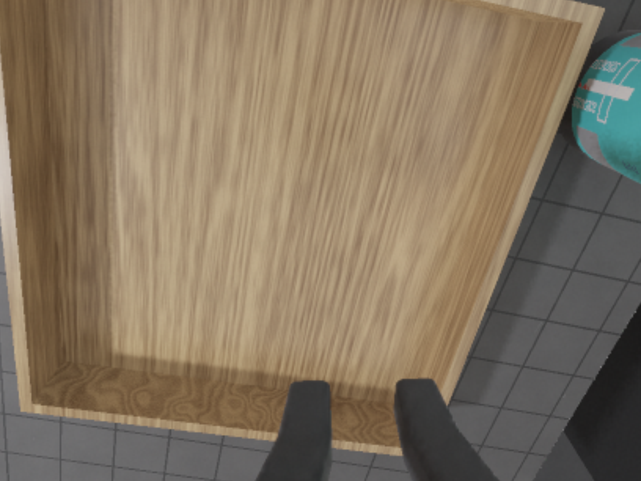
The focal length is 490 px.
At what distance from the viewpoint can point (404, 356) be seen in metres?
0.29

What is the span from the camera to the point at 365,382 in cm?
29.5

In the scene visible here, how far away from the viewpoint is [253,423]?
266 millimetres

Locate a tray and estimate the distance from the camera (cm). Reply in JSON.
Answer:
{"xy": [260, 178], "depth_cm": 24.2}

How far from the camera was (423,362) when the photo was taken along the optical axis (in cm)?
28.8

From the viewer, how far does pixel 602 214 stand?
25.8cm

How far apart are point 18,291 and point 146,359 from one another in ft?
0.28

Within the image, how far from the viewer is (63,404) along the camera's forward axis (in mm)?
253

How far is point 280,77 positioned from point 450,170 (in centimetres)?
9.2

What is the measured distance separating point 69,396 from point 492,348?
239 mm

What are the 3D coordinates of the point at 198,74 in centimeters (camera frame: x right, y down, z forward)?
(-5.4, -7.3, 22.2)

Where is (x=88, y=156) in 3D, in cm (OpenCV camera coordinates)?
(-11.0, -4.0, 23.5)

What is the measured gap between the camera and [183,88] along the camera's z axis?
22.4 cm

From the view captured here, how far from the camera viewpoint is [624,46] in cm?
20.3
